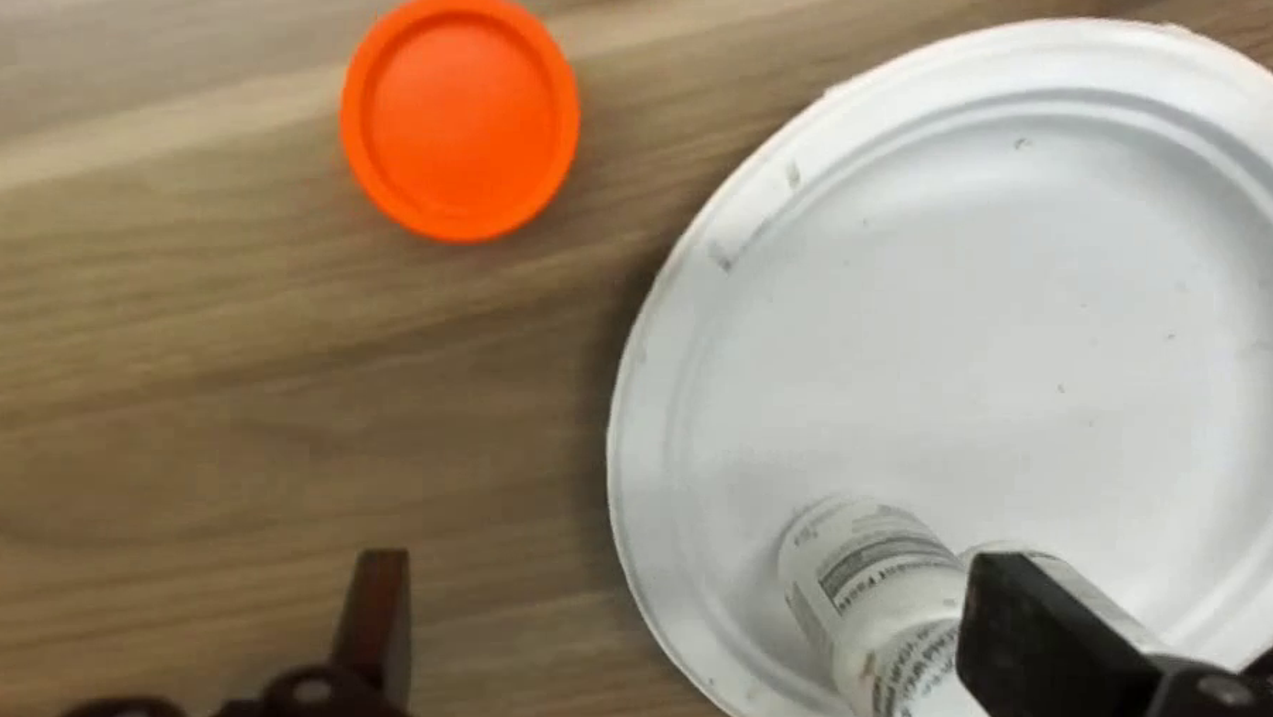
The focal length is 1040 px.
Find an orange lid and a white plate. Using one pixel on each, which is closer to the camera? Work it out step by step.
Orange lid: at (462, 94), depth ≈ 21.9 cm
White plate: at (1020, 309), depth ≈ 29.1 cm
Compare the depths: 21.9 < 29.1
Closer: orange lid
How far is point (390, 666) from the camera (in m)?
0.13
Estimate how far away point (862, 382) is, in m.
0.30
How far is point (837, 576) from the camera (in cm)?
27.6
